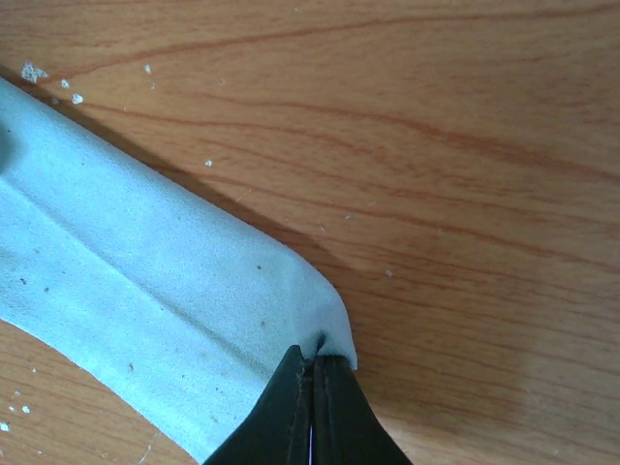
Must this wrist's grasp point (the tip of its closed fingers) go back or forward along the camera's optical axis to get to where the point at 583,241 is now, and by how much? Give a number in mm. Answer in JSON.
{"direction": "back", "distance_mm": 19}

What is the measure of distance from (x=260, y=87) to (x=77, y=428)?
4.95 inches

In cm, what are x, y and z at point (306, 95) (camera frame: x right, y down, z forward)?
(-0.1, -3.1, 8.7)

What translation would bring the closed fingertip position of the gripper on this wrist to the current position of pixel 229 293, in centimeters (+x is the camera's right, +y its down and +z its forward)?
(-2.2, -1.6, 0.3)

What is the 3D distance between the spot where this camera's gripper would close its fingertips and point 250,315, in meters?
0.020

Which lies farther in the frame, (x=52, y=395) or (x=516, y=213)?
(x=52, y=395)

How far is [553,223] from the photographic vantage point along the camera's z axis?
0.078 m

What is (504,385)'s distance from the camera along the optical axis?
0.086m

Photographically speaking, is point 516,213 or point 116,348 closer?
point 516,213

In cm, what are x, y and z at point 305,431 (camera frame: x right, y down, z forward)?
(-0.1, 3.6, 6.7)

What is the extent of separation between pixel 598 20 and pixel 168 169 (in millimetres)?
98

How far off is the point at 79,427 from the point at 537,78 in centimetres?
16.4

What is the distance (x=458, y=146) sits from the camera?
8.0 cm

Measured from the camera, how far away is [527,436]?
3.42 inches

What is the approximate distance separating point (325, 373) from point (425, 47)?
0.231ft

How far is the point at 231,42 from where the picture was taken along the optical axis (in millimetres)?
89

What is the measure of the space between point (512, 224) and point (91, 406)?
5.34 inches

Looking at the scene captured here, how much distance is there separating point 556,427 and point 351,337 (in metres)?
0.050

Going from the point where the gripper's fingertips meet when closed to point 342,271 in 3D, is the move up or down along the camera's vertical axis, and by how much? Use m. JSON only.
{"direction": "up", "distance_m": 0.023}

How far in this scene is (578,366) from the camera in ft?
0.267

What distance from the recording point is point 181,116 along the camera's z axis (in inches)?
3.77

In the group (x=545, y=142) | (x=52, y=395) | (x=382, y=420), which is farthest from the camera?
(x=52, y=395)

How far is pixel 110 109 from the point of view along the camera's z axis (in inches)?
3.98

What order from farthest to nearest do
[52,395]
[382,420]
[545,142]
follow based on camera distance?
[52,395] → [382,420] → [545,142]

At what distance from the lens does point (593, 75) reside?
0.072 m

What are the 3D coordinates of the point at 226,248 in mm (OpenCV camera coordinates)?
(-21, 5, 97)
